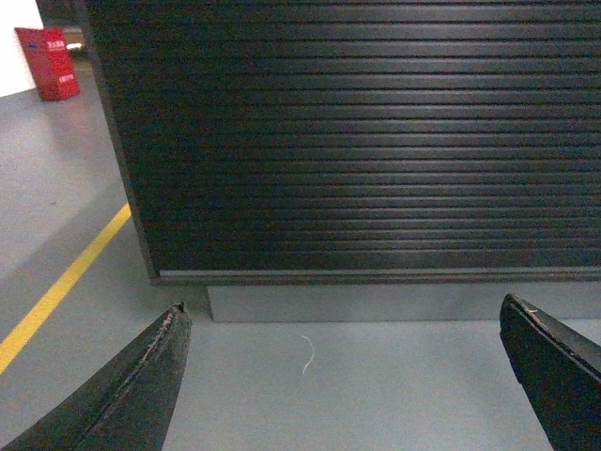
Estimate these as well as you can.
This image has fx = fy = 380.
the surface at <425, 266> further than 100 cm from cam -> no
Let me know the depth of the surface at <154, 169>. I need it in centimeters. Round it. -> 64
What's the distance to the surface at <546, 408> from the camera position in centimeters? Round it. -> 8
